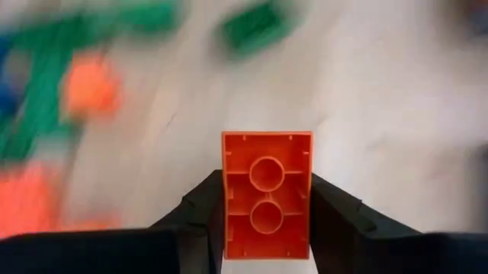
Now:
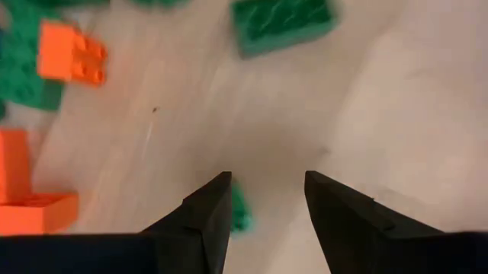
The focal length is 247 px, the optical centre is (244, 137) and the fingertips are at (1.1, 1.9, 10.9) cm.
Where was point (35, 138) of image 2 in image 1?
[63, 173]
